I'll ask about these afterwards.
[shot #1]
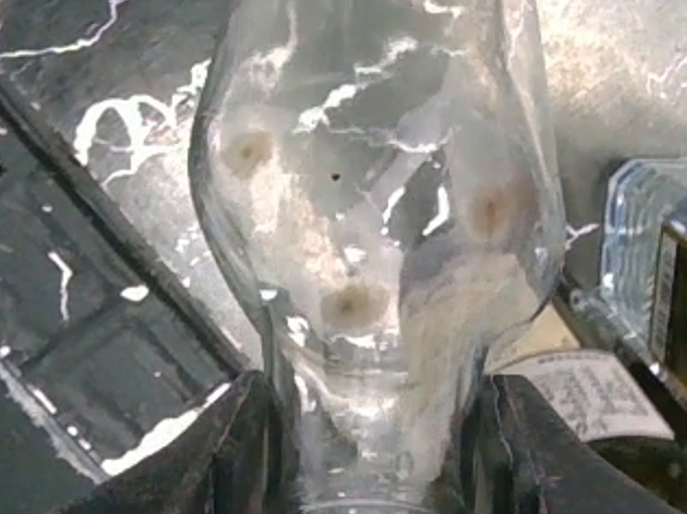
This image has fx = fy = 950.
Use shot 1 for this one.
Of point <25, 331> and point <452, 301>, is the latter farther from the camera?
no

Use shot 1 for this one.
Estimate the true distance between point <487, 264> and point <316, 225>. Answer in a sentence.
distance from point <487, 264> to point <316, 225> is roughly 2.4 centimetres

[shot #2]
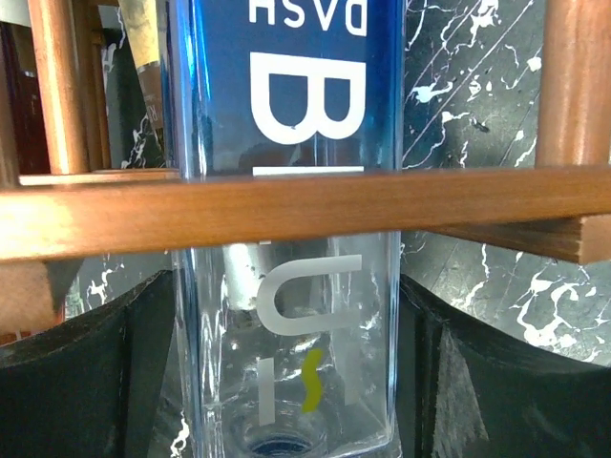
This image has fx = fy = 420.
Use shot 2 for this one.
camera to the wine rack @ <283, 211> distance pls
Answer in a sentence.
The scene depth at the wine rack @ <283, 211> is 5.7 centimetres.

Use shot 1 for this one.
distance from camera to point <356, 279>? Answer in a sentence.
The depth of point <356, 279> is 12.3 centimetres.

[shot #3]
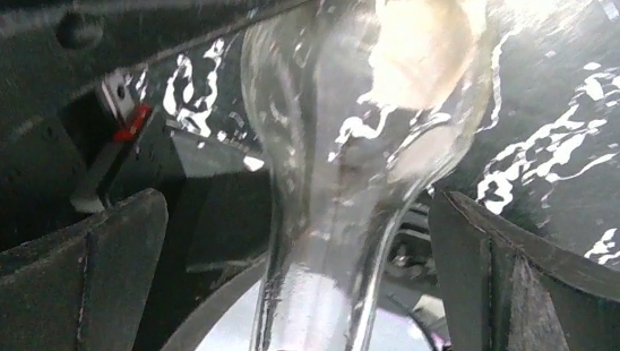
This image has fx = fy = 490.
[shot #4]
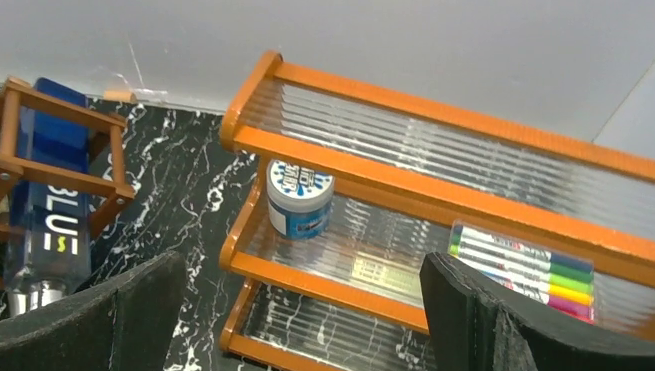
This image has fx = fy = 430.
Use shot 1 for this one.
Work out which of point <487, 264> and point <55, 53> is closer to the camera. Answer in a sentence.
From the camera's viewpoint, the closer of point <487, 264> and point <55, 53> is point <487, 264>.

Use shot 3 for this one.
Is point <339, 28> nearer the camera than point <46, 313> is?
no

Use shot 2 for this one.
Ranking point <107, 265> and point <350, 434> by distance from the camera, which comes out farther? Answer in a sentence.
Of point <107, 265> and point <350, 434>, the camera is farther from point <107, 265>.

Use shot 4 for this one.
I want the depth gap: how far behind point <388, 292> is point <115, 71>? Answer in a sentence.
Behind point <388, 292>, at a greater camera distance, sits point <115, 71>, by 35.2 centimetres.

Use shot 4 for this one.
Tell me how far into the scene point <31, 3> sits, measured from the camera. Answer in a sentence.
Along the camera's viewing axis, point <31, 3> is 68.9 centimetres out.

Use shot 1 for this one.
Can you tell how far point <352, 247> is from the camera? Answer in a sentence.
The camera is separated from point <352, 247> by 12.3 centimetres.

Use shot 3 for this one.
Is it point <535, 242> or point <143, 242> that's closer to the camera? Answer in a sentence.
Comparing point <535, 242> and point <143, 242>, the smaller distance from the camera belongs to point <535, 242>.

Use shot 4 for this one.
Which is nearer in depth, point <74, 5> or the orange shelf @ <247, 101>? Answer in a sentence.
Comparing how far point <74, 5> and the orange shelf @ <247, 101> are from the camera, the nearer is the orange shelf @ <247, 101>.

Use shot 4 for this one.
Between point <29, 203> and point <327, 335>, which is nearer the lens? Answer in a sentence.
Of point <327, 335> and point <29, 203>, the lower depth value goes to point <29, 203>.

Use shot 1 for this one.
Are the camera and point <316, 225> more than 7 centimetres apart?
yes

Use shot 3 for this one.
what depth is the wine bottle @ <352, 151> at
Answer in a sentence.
The wine bottle @ <352, 151> is at a depth of 12.9 centimetres.

